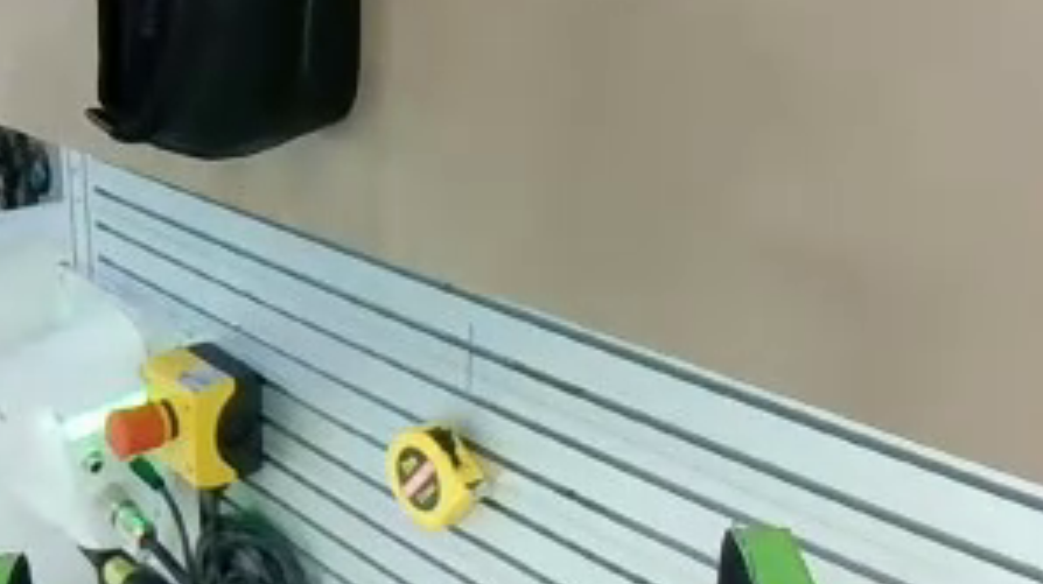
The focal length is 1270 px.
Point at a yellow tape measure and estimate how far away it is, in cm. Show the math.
Pixel: (439, 477)
Opposite edges: (406, 432), (463, 516)
Size in pixels = sqrt((463 - 406)^2 + (516 - 432)^2) = 102 px
True size: about 5.8 cm
Depth = focal length * true size / size in pixels = 1270 * 5.8 / 102 = 72.2 cm
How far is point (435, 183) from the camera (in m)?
0.487
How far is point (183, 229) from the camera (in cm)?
94.0
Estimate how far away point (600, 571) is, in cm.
64.7
